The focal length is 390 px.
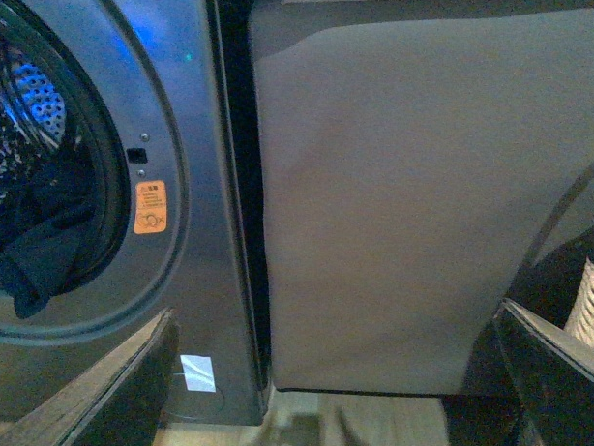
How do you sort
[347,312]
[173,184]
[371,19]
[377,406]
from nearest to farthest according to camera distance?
1. [371,19]
2. [173,184]
3. [347,312]
4. [377,406]

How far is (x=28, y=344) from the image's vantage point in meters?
0.501

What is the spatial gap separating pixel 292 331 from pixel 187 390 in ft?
0.586

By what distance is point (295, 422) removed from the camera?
61.0cm

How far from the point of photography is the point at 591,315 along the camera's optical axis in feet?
1.092

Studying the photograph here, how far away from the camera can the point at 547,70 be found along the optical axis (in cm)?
31.2

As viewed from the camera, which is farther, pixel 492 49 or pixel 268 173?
pixel 268 173

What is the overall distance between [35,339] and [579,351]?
23.26 inches

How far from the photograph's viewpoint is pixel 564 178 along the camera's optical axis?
357mm

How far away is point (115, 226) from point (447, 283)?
0.365 m

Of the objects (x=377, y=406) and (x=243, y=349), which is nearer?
(x=243, y=349)

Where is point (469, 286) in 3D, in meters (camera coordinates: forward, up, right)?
(0.431, -0.072, 0.194)

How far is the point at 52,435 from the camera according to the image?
60 mm

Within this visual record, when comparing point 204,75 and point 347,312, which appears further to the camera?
point 347,312

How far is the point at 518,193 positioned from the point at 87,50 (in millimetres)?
402

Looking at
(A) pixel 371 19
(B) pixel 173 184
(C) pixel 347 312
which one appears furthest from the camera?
(C) pixel 347 312

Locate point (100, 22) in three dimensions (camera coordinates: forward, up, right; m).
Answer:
(0.296, 0.155, -0.152)

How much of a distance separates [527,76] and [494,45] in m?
0.040

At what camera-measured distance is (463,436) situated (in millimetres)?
581

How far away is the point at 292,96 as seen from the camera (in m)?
0.339

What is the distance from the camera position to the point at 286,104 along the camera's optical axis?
1.129 ft

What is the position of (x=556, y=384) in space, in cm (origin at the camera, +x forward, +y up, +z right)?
(7.9, -3.4, 5.4)

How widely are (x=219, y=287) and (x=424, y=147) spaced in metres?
0.261
